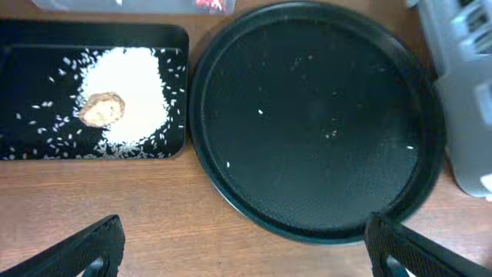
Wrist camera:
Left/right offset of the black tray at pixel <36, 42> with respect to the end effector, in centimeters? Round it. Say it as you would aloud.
Thirty centimetres to the left
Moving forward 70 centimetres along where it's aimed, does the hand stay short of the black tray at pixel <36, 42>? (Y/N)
N
